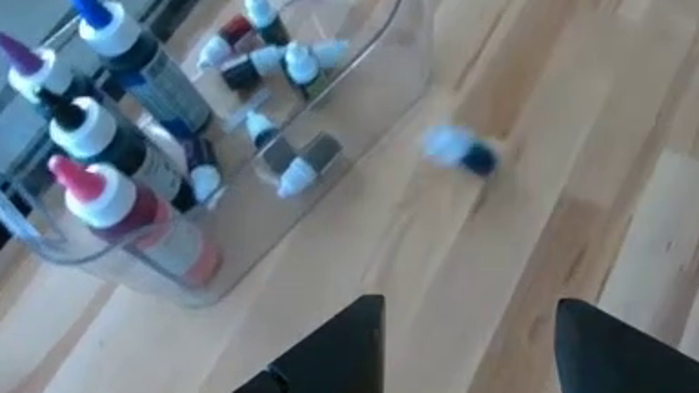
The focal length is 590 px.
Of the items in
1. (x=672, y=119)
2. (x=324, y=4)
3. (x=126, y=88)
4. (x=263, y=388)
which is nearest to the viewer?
(x=263, y=388)

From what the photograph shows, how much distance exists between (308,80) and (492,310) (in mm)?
191

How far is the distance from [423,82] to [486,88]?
0.143 ft

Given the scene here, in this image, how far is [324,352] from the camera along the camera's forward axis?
0.262 feet

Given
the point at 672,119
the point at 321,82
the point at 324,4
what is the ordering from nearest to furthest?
the point at 672,119, the point at 321,82, the point at 324,4

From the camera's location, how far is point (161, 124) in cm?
39.6

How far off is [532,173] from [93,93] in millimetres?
254

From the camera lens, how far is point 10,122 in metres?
0.447

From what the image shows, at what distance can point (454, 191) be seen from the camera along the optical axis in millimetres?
354

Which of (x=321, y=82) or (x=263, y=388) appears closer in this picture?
(x=263, y=388)

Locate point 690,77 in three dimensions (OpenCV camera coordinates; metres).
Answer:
(0.214, -0.076, 0.349)

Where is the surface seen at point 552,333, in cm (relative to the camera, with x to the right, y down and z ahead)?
(10.8, 7.3, 30.0)

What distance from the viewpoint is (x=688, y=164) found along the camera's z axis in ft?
1.059

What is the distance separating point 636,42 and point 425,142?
6.11 inches

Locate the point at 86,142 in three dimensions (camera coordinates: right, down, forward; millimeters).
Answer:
(-130, -26, 316)

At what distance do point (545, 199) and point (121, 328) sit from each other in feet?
0.868

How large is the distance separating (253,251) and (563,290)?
0.608 feet

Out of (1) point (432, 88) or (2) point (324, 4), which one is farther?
(2) point (324, 4)

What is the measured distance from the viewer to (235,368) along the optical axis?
338 millimetres

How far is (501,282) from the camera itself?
0.320 meters

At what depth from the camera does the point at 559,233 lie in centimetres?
32.5

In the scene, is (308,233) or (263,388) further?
(308,233)

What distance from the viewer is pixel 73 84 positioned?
0.340 meters
